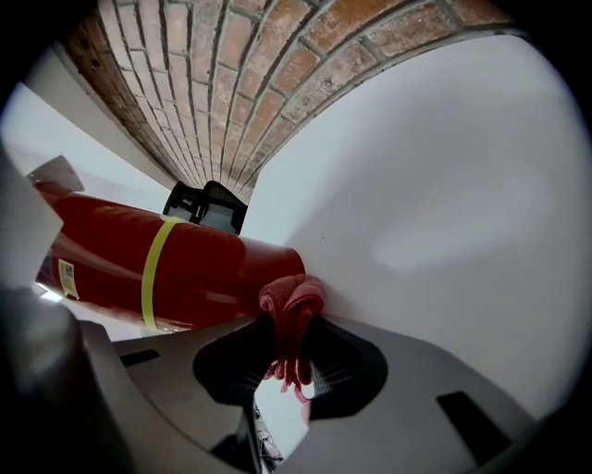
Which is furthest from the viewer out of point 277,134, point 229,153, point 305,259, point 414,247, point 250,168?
point 250,168

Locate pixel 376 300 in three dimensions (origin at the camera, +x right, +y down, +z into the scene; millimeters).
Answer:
(61, 40, 88)

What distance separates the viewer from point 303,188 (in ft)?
0.70

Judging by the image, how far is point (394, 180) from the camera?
0.09 m

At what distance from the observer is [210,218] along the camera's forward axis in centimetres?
70.7

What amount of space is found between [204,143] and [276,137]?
341mm

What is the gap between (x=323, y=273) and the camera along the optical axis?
0.14m

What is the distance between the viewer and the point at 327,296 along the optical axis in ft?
0.42

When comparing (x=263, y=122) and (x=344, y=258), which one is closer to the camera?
(x=344, y=258)

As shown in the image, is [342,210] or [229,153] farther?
[229,153]

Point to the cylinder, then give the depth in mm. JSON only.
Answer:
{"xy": [177, 268], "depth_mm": 91}

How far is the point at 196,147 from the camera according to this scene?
0.50m

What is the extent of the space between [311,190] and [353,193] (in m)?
0.08

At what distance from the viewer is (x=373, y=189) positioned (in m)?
0.11

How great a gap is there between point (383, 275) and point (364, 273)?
1.5 cm

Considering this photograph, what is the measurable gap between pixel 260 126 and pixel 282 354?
19.13 inches

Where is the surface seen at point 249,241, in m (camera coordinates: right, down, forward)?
(-0.048, -0.004, 0.153)

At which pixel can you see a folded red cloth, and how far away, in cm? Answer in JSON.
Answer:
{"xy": [293, 313], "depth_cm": 9.3}

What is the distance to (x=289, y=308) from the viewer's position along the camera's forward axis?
0.305 ft
